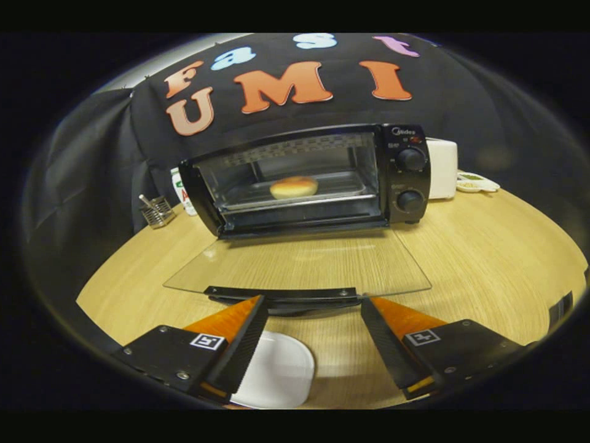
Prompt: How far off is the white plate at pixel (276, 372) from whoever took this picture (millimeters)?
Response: 127 millimeters from the camera.

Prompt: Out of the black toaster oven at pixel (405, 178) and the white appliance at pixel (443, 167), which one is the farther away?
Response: It's the white appliance.

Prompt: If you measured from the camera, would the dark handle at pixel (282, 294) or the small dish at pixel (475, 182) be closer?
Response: Pretty sure it's the dark handle.

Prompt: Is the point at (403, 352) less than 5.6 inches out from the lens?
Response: yes

